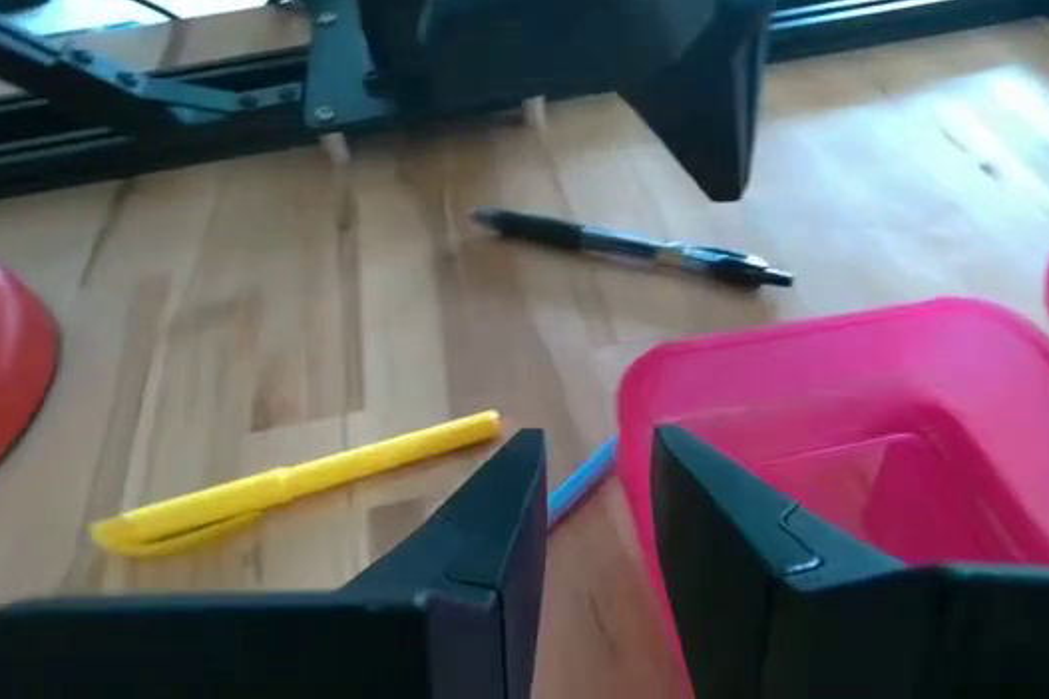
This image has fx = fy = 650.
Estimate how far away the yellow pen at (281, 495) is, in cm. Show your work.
Physical size ≈ 13.6 cm
Endpoints: (100, 547), (498, 434)
Size in pixels = √((498 − 100)² + (547 − 434)²) = 414 px
Depth = focal length × physical size / size in pixels = 650 × 13.6 / 414 = 21.4 cm
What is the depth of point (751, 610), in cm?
6.5
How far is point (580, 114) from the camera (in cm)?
36.0
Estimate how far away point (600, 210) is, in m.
0.308
